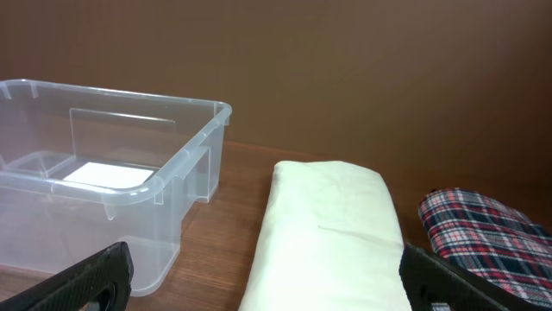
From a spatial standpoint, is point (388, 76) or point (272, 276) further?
point (388, 76)

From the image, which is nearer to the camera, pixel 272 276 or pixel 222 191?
pixel 272 276

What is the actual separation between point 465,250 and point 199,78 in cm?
54.9

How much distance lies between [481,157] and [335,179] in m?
0.370

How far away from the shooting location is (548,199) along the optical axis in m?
0.541

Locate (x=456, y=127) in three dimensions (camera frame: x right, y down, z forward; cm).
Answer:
(37.0, -5.4, 56.1)

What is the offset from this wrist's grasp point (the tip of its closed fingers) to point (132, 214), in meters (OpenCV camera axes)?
(-0.116, 0.015, 0.135)

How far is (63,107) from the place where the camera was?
475 millimetres

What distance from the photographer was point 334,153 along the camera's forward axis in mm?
629

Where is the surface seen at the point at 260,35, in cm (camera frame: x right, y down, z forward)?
(-2.4, -23.1, 54.4)

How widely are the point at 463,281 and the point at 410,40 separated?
0.537 meters

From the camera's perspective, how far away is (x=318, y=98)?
0.580m

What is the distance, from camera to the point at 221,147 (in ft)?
1.450

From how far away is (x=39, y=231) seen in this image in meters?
0.247

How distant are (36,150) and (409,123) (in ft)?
2.358

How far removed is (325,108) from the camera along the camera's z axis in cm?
58.8

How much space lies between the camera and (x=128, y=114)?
467 millimetres

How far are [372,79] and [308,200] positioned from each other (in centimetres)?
30.5

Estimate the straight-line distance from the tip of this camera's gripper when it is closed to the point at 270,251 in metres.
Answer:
0.218

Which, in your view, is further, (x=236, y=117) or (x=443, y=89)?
(x=236, y=117)

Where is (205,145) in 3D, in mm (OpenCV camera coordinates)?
(-89, -12, 368)

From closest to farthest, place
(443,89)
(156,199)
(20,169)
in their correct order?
(156,199) < (20,169) < (443,89)

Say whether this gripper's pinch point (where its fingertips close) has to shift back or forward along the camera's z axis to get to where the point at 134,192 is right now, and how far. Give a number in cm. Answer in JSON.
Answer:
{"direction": "forward", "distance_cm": 12.1}

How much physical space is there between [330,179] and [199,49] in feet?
1.238

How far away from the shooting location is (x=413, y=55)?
20.29 inches

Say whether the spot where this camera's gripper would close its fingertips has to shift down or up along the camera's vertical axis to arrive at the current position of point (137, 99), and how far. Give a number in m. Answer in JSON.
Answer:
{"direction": "up", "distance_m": 0.124}

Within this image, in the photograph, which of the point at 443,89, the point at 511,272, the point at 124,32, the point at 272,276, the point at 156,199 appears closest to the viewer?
the point at 156,199
